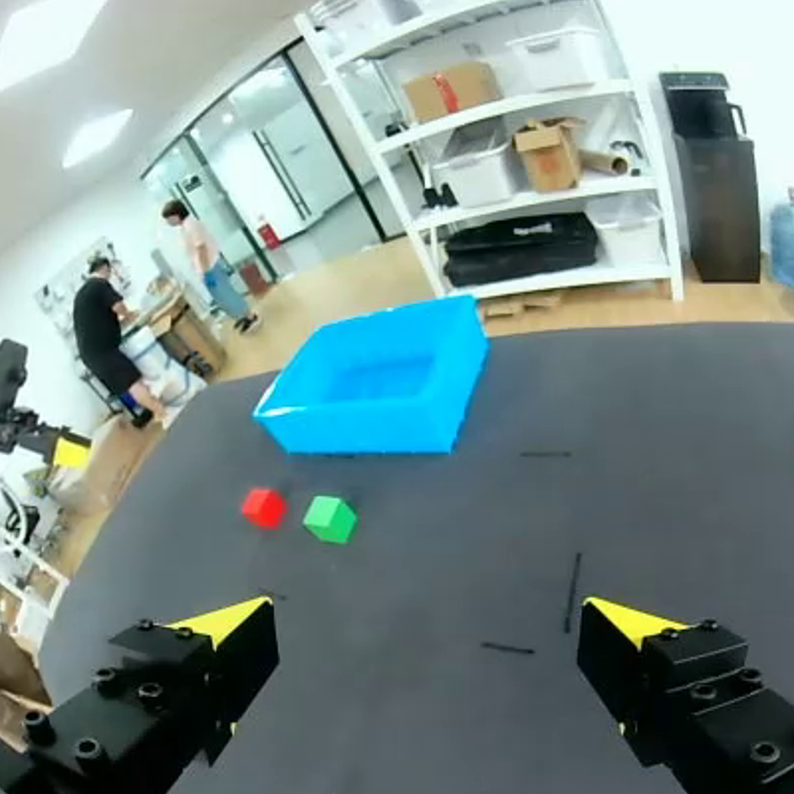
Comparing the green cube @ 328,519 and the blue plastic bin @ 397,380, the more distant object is the blue plastic bin.
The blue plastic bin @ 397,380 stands three inches high.
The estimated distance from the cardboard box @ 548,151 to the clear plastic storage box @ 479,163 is eleven inches.
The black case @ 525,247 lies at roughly sixty-six inches from the camera.
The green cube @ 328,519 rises one inch from the work surface.
